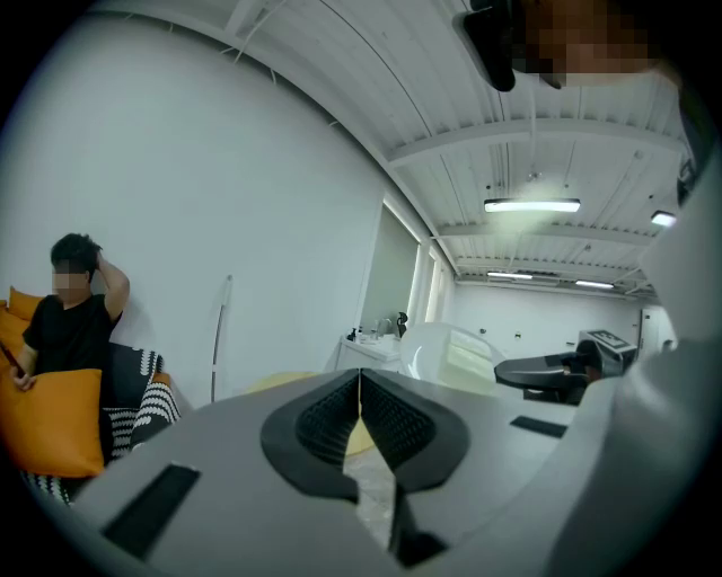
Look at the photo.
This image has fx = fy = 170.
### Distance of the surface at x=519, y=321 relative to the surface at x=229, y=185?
~6.70 m.

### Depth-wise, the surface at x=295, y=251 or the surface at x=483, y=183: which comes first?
The surface at x=295, y=251.

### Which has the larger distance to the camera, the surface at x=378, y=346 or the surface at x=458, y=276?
The surface at x=458, y=276.

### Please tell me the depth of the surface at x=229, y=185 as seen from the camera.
~0.78 m.

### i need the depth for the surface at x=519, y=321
~4.07 m.

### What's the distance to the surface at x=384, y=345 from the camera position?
~1.85 m.

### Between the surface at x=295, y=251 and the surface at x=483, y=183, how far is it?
~2.43 m.

